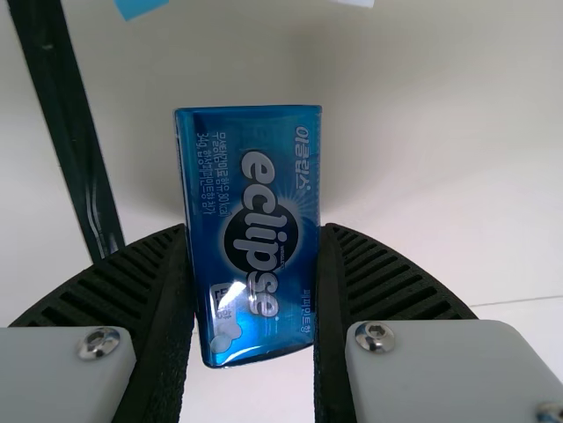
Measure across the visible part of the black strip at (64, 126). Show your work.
True span ~ 1.8 cm
Endpoints: (49, 132), (91, 118)
Apparent span = sqrt((91 - 49)**2 + (132 - 118)**2) = 44 px
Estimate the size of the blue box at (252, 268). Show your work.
True span ~ 7.3 cm
Endpoints: (247, 106), (256, 360)
Apparent span = sqrt((256 - 247)**2 + (360 - 106)**2) = 254 px
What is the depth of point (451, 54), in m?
0.141
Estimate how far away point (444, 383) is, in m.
0.054
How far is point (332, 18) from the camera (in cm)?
13.3
